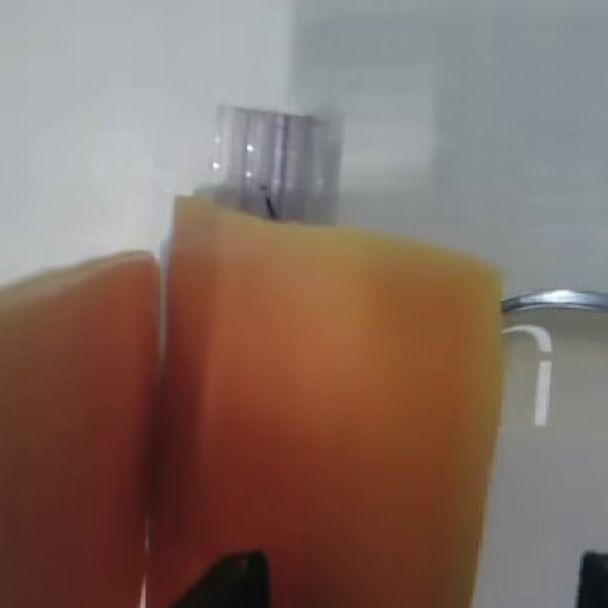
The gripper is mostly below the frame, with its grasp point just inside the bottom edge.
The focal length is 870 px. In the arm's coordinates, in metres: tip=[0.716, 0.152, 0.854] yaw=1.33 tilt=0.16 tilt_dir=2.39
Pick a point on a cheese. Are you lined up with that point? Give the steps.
Cheese: at (319, 516)
Where the gripper would land: (425, 587)
Gap right in the image ≈ -0.014 m
Gap up in the image ≈ 0.012 m
Image right, in the arm's axes = (cos(yaw), sin(yaw)) = (cos(1.33), sin(1.33)) = (0.238, 0.971)
Image up, in the arm's axes = (-sin(yaw), cos(yaw)) = (-0.971, 0.238)
Move = gap right × image right + gap up × image up = -0.014 × (0.238, 0.971) + 0.012 × (-0.971, 0.238) = (-0.015, -0.011) m
New position = tip + move = (0.716, 0.152) + (-0.015, -0.011) = (0.701, 0.141) m
Distance to move = √((-0.015)² + (-0.011)²) = 0.019 m
Lined up (within 0.02 m)? 0.019 < 0.02, so yes
